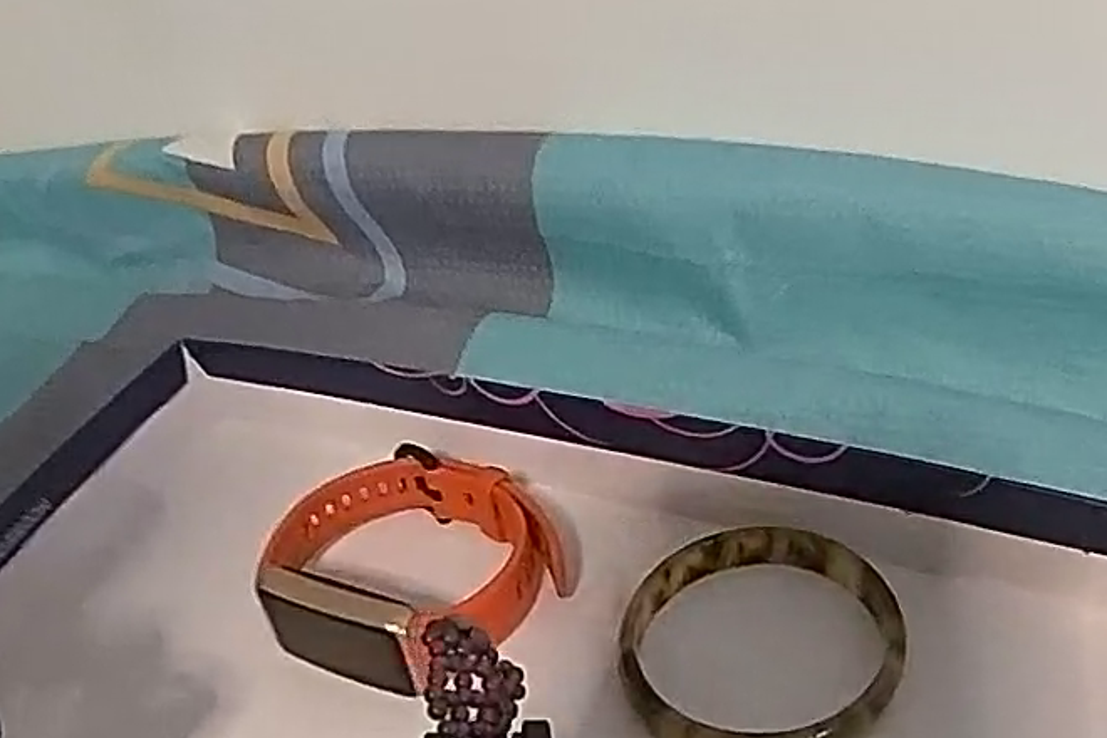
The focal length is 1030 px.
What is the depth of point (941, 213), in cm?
26.8
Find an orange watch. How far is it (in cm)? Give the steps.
Pixel: (334, 624)
Edges: (282, 644), (526, 490)
Size in pixels = √((526 − 282)² + (644 − 490)²) = 289 px
True size ≈ 6.8 cm
Distance = focal length × true size / size in pixels = 1030 × 6.8 / 289 = 24.2 cm
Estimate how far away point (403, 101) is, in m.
0.362
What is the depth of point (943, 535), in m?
0.211
